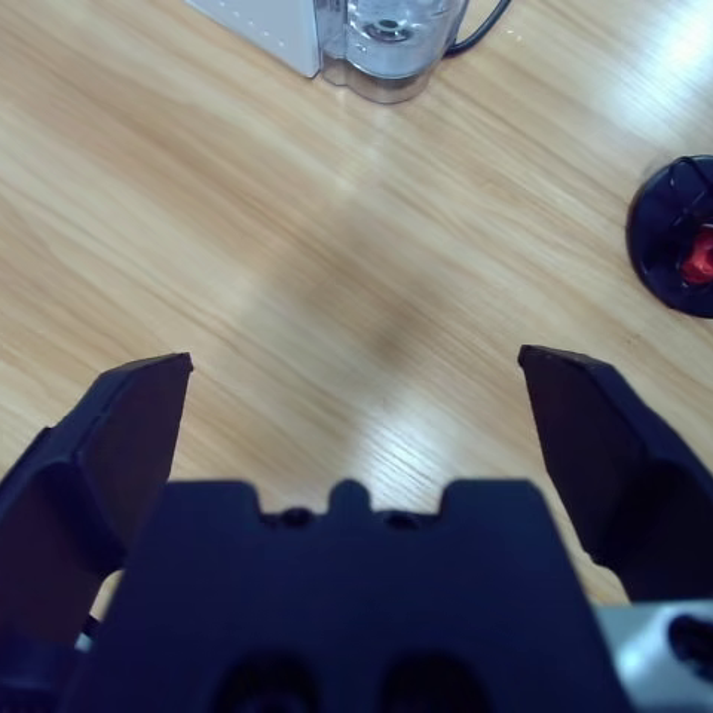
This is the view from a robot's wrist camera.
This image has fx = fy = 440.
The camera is 30 centimetres above the work surface.
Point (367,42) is 5 centimetres above the work surface.
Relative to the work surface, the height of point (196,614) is 25 centimetres.
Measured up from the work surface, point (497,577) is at 25 centimetres.
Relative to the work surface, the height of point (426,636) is 26 centimetres.
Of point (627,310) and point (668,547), point (668,547) is higher.
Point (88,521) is 22 centimetres above the work surface.
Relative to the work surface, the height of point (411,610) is 25 centimetres.
